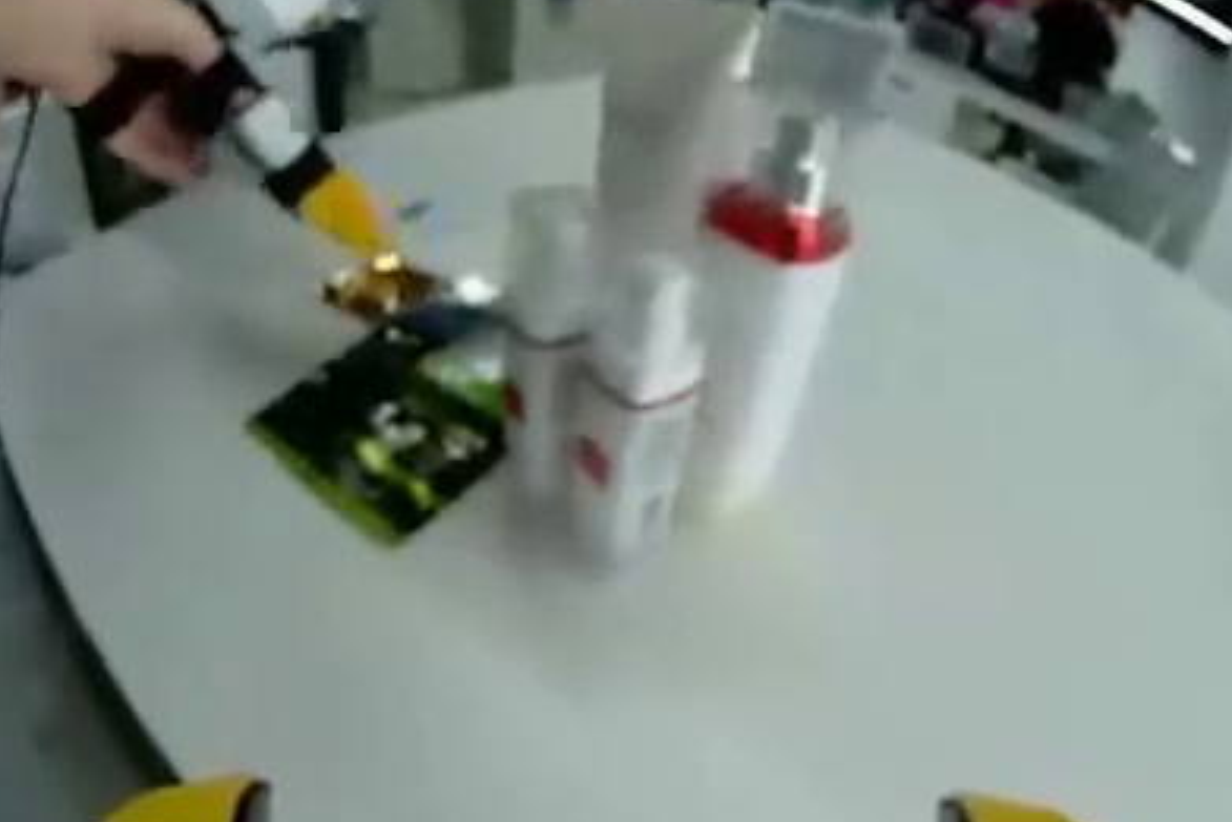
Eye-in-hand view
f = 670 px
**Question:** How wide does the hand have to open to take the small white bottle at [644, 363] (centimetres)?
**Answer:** 3.5 cm

